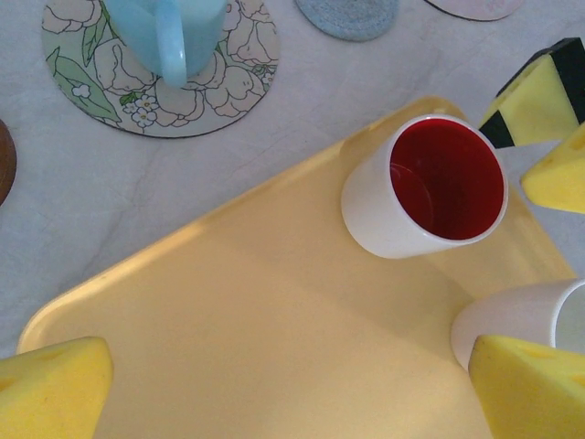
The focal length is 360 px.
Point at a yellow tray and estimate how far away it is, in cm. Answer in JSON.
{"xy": [254, 325], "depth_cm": 25.0}
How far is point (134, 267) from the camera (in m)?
0.24
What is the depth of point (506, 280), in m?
0.30
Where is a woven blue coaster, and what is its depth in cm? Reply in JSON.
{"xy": [354, 20], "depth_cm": 33.0}
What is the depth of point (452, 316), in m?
0.28
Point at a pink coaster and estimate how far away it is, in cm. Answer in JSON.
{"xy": [492, 14], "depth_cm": 37.8}
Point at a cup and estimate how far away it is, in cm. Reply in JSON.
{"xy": [430, 194], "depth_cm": 29.2}
